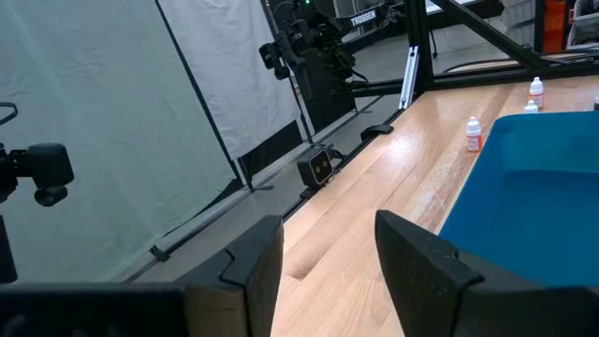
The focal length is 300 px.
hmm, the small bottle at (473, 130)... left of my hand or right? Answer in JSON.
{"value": "right"}
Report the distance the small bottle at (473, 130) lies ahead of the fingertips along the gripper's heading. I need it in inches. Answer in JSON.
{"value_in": 12.6}
